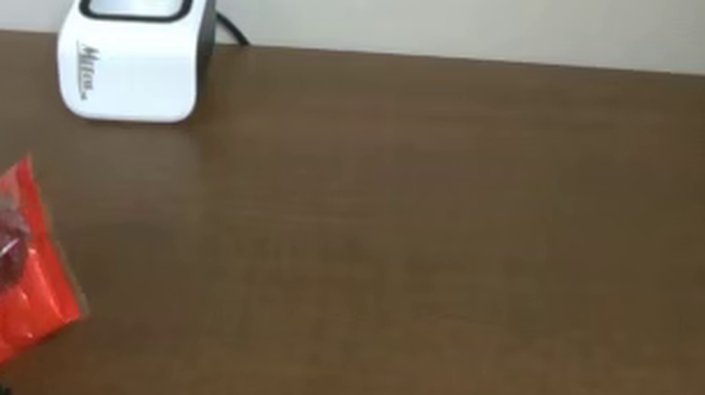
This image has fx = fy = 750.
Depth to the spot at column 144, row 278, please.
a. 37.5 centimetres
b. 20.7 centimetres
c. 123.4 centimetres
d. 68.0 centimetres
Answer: a. 37.5 centimetres
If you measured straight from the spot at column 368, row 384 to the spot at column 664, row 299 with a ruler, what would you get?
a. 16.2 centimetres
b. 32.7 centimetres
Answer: a. 16.2 centimetres
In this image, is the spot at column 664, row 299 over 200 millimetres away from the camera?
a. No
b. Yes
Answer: b. Yes
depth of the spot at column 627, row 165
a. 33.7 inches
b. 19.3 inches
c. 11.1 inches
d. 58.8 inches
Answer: b. 19.3 inches
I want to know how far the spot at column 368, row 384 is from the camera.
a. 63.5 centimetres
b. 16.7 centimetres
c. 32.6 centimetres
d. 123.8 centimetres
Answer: c. 32.6 centimetres
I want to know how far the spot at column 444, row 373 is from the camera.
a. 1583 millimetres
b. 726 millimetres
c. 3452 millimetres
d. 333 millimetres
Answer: d. 333 millimetres
